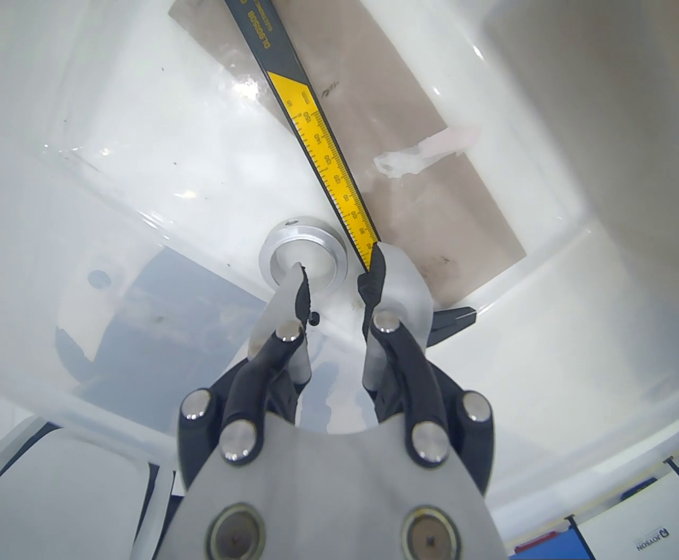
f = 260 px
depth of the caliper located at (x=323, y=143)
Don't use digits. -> eleven centimetres
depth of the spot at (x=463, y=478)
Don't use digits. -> five centimetres
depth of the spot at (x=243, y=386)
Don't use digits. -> seven centimetres
